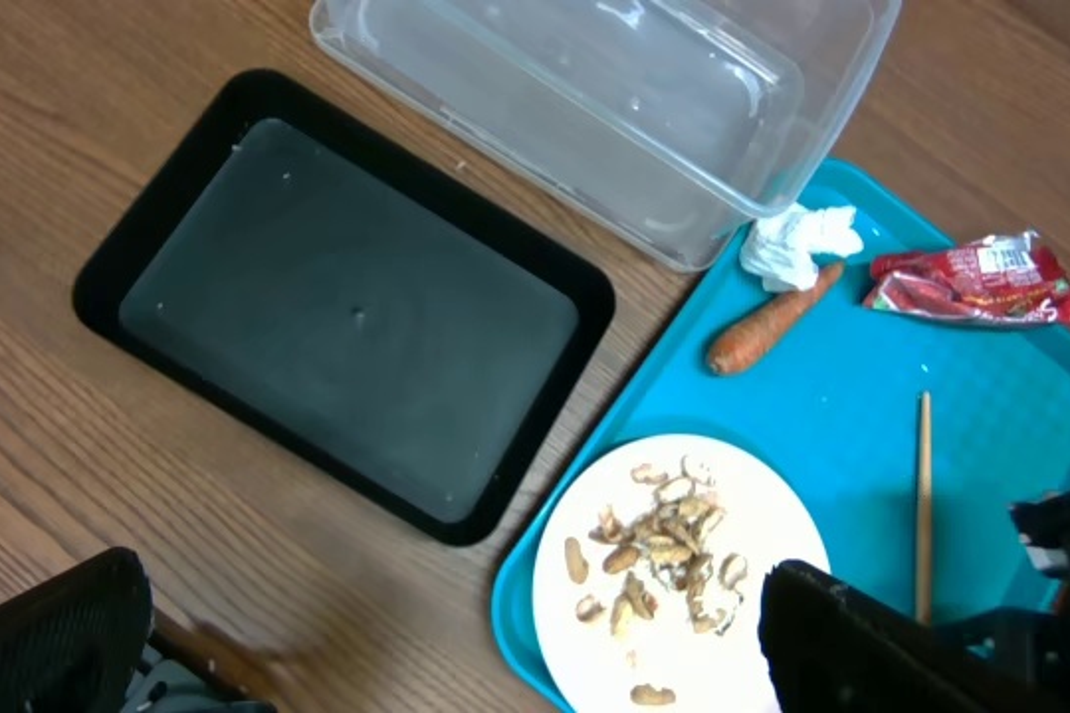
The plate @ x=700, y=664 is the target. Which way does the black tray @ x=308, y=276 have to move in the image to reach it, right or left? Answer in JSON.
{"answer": "right"}
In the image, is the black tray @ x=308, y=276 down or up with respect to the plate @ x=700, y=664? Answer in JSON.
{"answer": "up"}
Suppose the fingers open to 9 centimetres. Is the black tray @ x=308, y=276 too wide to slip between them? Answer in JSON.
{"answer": true}
